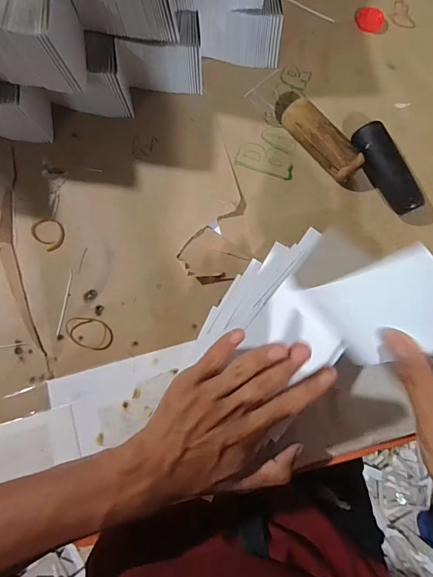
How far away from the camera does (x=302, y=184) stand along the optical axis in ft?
1.363

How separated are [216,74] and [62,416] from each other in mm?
411

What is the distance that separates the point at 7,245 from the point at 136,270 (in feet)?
0.454

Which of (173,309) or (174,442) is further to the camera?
(173,309)

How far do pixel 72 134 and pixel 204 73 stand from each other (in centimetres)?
17.4

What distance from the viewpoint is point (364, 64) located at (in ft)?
1.415

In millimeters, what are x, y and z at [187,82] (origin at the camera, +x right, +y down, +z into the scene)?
(-34, -240, 420)

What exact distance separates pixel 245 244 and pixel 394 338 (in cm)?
19.1

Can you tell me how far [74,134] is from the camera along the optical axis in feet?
1.424

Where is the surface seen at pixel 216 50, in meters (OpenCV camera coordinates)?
(0.000, -0.276, 0.415)

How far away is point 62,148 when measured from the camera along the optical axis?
42.8cm

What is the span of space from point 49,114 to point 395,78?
413mm

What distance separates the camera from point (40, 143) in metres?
0.428

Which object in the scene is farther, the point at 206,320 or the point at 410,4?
the point at 410,4

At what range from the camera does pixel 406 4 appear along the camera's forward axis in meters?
0.446

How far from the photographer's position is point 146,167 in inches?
16.52

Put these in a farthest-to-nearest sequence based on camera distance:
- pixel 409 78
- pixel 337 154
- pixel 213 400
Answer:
pixel 409 78 > pixel 337 154 > pixel 213 400

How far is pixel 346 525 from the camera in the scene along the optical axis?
1.471ft

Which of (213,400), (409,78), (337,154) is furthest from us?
(409,78)

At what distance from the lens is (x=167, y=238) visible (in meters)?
0.409

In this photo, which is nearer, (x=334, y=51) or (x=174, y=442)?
(x=174, y=442)

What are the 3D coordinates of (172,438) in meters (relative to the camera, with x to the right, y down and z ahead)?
(-0.036, 0.122, 0.331)

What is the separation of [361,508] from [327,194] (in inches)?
14.69
